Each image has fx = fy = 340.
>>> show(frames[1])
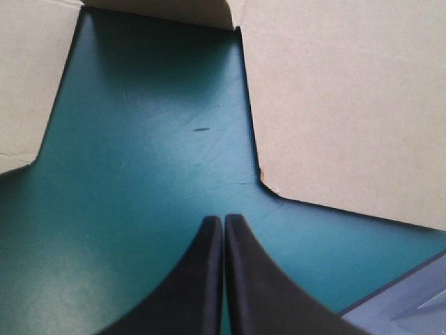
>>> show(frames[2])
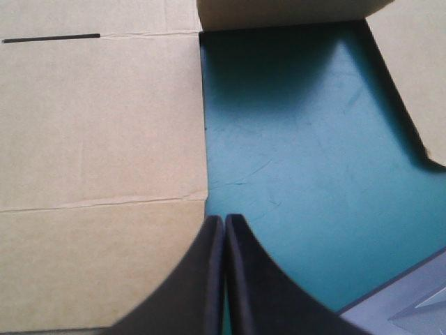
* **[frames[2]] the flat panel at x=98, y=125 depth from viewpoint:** 21.0 cm
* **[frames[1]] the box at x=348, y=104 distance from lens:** 21.8 cm
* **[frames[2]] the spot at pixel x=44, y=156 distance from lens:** 20.4 cm
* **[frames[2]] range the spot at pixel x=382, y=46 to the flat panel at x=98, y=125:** 18.8 cm
